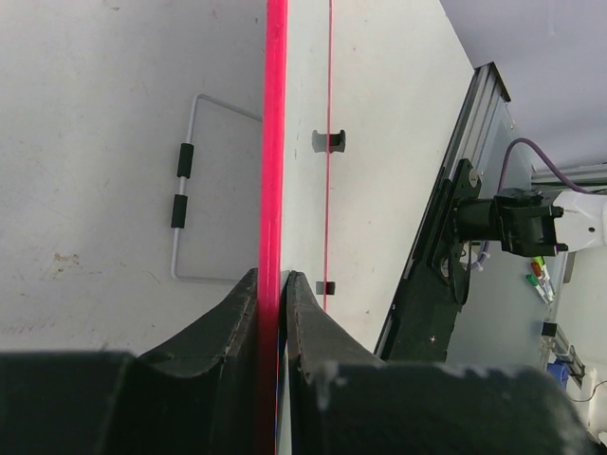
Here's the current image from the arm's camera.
1. dist the point at (504, 317) to the point at (523, 219) in m? Round it.
My estimate is 0.31 m.
2. How far into the scene is the point at (11, 269), counting from the camera in m? Round it.
Its depth is about 0.25 m.
3. how far away is the point at (587, 279) from the camera in this shot
(Unit: m) Round it.
Its depth is about 2.31 m.
4. How far is the point at (143, 86) from me, looking through this camera in m? Round it.
0.31 m.
5. I need the depth offset of the point at (523, 219) relative to the point at (519, 430), please. (Unit: m) Round it.
Looks like 0.50 m.
6. Depth of the point at (442, 269) from the viewer in m? Round it.
Maybe 0.60 m.
7. Is the separation between the point at (504, 317) and the camera under 0.5 m? Write 1 for yes and 0 for no.
0
8. What is the direct line distance between the point at (143, 86) and the point at (519, 430) in m? Round it.
Best guess: 0.33 m.
